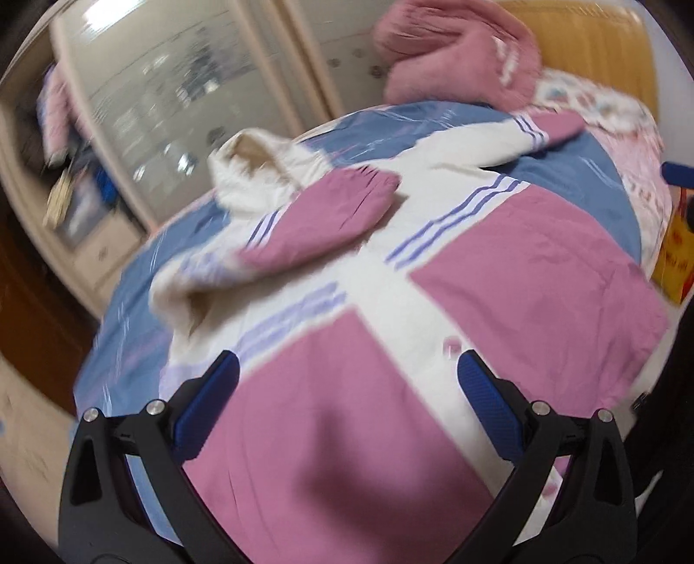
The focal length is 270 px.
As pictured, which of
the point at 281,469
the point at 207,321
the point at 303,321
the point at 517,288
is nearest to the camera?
the point at 281,469

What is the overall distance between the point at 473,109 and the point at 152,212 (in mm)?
1234

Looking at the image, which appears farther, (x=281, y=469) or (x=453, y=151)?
(x=453, y=151)

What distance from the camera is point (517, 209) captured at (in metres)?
0.22

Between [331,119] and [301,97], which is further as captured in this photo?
[331,119]

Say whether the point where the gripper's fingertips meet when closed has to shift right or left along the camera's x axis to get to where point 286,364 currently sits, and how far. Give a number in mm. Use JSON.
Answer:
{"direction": "left", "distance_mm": 48}

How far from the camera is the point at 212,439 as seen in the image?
0.17 meters

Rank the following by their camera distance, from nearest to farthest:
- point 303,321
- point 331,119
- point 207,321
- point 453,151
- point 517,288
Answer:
point 517,288
point 303,321
point 207,321
point 453,151
point 331,119

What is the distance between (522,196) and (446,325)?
0.563 ft

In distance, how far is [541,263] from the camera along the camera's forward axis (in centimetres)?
18.4

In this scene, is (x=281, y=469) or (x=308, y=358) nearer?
(x=281, y=469)

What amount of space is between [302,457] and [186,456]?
112 mm

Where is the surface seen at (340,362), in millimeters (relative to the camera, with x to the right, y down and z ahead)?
(-5, 64, 189)

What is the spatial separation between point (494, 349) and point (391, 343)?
0.08 m

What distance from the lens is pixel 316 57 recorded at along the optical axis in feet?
2.92

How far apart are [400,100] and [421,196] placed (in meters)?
0.80

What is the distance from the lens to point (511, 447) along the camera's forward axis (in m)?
0.06

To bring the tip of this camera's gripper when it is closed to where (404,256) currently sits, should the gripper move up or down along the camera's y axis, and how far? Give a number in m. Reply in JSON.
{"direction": "up", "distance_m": 0.054}

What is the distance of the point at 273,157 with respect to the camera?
1.601 ft

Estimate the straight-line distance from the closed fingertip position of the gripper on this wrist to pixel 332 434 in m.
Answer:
0.07

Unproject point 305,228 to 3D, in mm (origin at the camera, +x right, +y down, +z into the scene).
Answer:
(-44, -50, 276)

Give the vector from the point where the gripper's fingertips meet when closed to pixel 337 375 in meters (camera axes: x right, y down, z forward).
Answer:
(-0.007, 0.037, 0.052)

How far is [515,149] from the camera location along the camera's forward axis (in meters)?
0.31

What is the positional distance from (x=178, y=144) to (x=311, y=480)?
1.18 metres

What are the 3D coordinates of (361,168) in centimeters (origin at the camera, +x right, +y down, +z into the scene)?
(1.7, -12.7, 29.7)

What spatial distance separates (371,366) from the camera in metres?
0.18

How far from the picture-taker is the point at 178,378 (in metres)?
0.22
